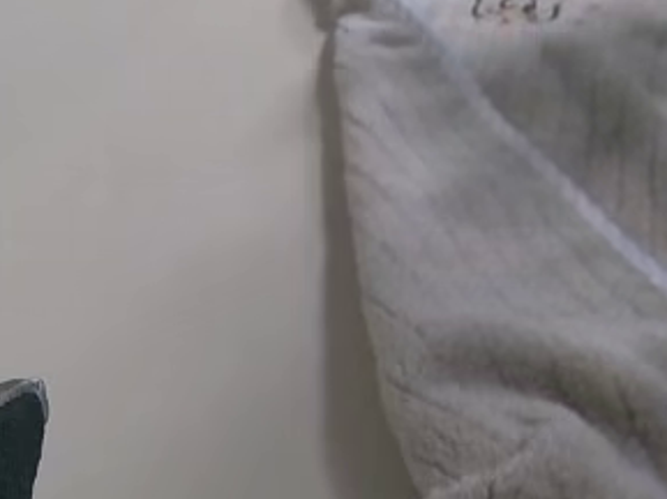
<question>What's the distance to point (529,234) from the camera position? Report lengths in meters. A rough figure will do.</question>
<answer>0.30 meters</answer>
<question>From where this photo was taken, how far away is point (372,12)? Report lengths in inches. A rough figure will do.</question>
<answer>18 inches</answer>
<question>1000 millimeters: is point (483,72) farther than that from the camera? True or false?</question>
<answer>False</answer>
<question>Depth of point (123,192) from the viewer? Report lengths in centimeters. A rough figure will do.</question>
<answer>34 centimeters</answer>
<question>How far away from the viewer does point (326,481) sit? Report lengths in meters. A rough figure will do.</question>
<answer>0.23 meters</answer>
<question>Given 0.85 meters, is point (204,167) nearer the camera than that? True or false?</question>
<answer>True</answer>
